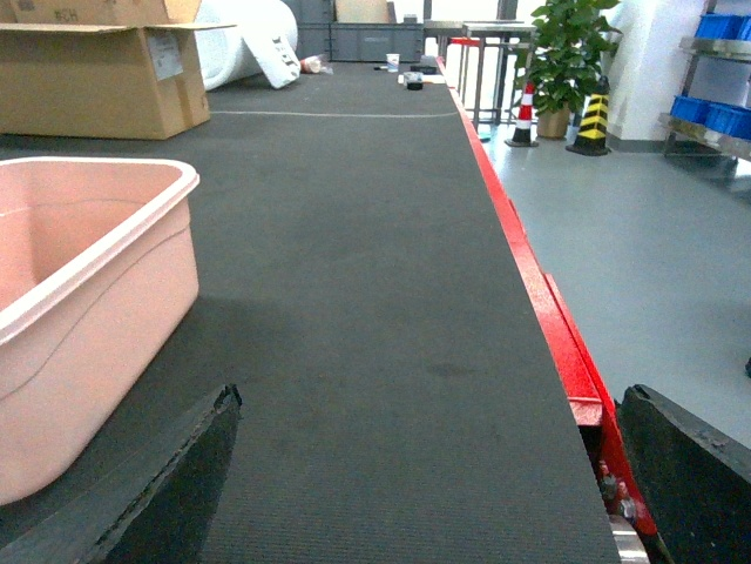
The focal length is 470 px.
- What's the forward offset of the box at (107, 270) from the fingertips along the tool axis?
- 8.3in
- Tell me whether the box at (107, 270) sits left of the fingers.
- yes
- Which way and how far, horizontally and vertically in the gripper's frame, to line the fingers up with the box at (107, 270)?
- left 8.1in and down 3.2in
